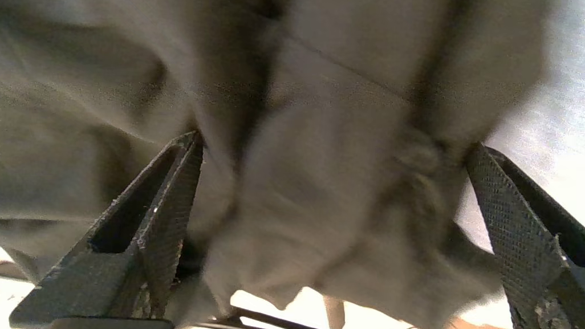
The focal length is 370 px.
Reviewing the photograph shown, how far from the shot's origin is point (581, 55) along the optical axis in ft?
0.345

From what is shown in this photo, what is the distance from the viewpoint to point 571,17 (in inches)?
3.93

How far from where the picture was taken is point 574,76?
0.361 feet

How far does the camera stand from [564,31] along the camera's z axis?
4.04 inches

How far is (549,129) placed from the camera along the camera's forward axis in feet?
0.402
